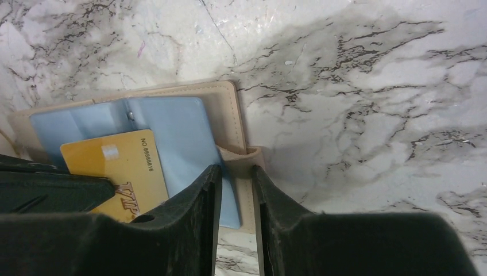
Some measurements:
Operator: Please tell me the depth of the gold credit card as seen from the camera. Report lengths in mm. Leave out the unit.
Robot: 163
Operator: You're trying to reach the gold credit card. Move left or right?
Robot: left
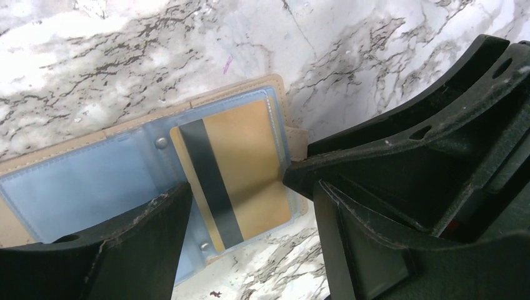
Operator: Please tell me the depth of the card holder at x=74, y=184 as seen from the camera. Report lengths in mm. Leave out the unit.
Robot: 127
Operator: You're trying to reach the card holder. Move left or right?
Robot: left
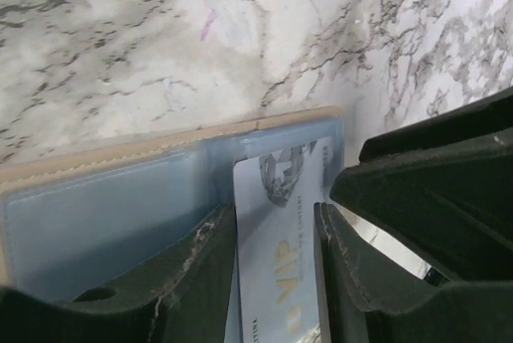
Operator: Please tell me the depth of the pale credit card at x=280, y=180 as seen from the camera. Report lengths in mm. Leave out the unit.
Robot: 171
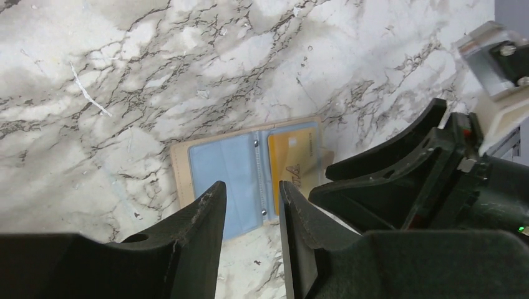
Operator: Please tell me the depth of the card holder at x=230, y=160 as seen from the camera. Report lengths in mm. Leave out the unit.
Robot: 248
